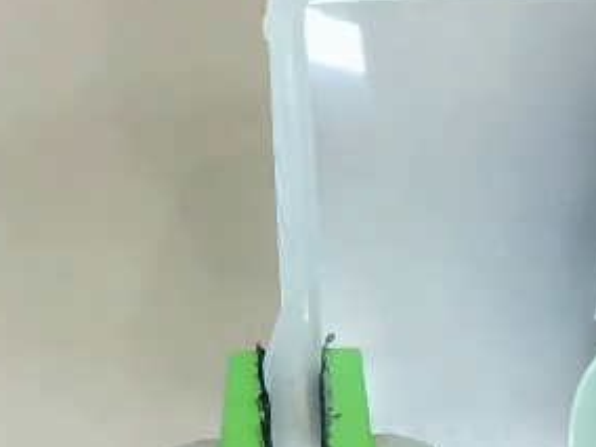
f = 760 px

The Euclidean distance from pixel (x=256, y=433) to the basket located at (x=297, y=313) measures 30 millimeters.
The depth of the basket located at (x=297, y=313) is 155 millimeters.
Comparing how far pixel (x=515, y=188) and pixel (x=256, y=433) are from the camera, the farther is pixel (x=515, y=188).
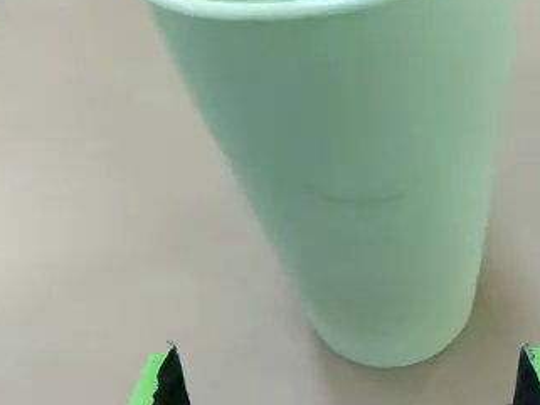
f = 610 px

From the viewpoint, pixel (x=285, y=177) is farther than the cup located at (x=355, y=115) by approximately 20 millimeters.
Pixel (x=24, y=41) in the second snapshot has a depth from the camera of 470 millimeters.
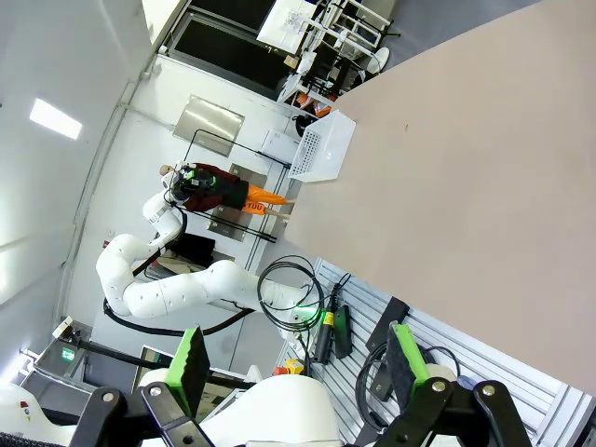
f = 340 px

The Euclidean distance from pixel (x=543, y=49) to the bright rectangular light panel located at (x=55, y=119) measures 3077 millimeters.
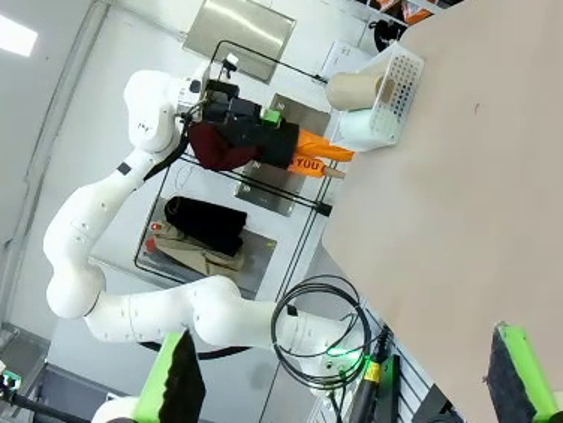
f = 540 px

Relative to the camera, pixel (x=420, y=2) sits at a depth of 3143 millimeters.
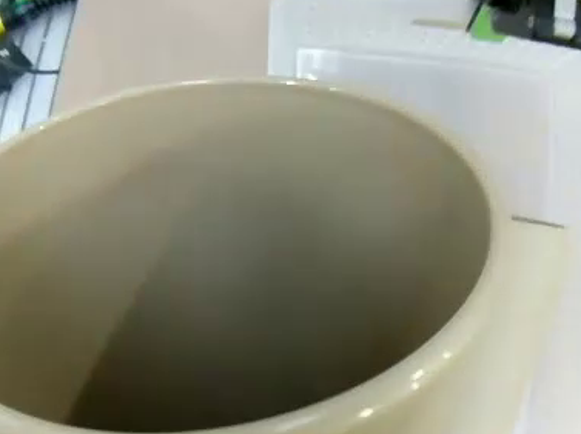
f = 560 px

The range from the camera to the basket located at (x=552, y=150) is 409 millimeters.
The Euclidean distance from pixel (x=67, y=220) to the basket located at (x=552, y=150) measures 395 millimeters.
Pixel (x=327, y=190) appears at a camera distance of 120 millimeters.
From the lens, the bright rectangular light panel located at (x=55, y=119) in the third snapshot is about 2167 millimeters away.
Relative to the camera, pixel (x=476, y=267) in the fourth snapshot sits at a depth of 619 millimeters.
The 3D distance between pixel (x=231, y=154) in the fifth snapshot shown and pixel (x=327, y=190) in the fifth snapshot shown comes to 22 millimeters.
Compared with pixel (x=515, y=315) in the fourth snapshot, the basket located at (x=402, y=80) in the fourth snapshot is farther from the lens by 566 millimeters.
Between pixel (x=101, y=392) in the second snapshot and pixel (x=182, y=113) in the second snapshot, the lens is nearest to pixel (x=101, y=392) in the second snapshot.
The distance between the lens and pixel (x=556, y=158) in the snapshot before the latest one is 529 millimeters.
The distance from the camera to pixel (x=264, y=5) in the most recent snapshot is 428 millimeters.
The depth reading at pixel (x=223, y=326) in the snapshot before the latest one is 1101 millimeters.
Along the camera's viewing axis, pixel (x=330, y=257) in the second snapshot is 158 millimeters out.
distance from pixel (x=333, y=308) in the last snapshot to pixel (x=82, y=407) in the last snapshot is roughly 65 millimeters
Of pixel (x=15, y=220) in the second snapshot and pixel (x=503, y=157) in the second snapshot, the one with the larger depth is pixel (x=15, y=220) in the second snapshot.
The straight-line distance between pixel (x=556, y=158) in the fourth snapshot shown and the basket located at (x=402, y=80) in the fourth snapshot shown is 592 millimeters.
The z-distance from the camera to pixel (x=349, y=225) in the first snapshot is 210 millimeters.
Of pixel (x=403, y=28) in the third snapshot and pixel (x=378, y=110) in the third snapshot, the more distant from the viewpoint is pixel (x=403, y=28) in the third snapshot.
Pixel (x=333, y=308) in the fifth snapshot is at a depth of 132 millimeters.
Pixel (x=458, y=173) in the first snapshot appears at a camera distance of 211 millimeters.
